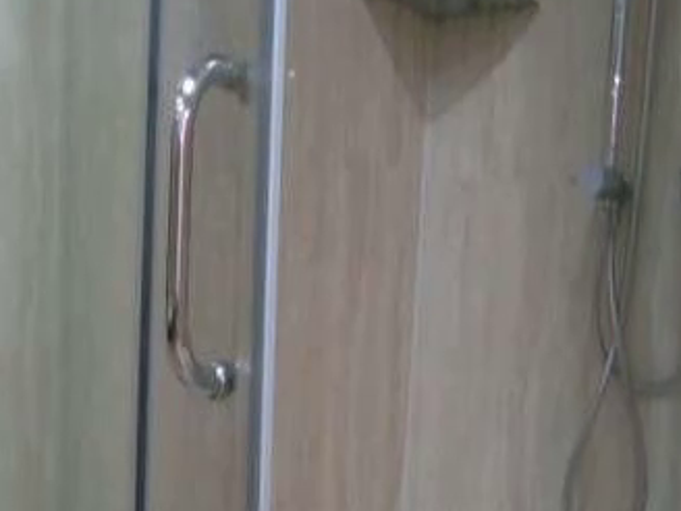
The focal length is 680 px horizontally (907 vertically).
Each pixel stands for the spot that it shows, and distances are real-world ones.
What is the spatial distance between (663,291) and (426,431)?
1.541ft

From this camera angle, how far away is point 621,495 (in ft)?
3.38

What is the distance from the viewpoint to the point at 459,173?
4.099 feet

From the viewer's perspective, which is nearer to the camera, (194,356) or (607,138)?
(194,356)

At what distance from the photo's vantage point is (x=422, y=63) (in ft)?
4.21

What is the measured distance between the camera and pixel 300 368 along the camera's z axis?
3.629 feet

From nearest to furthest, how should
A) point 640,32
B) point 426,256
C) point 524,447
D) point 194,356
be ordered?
point 194,356, point 640,32, point 524,447, point 426,256

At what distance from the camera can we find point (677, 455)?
0.98m

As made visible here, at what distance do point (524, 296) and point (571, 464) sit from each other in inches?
8.84

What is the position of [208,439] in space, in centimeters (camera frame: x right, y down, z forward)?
(-8.5, 9.0, 43.6)

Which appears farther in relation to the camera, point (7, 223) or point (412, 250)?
point (412, 250)

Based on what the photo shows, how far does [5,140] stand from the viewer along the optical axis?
66.6cm

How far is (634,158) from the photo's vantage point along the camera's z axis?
3.355ft

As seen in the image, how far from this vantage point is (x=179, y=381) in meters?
0.43

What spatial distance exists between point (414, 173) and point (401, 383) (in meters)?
0.30

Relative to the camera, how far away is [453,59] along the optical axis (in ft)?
4.17

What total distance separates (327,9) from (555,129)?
1.321ft

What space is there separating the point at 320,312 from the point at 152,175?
710mm

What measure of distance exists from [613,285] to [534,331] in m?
0.15

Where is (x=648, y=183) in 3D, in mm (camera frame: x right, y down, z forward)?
(465, -80, 1015)

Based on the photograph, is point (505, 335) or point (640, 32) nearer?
point (640, 32)

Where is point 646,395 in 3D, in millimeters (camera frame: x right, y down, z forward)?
(469, 161, 1011)

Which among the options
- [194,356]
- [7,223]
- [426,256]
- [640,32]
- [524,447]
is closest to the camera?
[194,356]
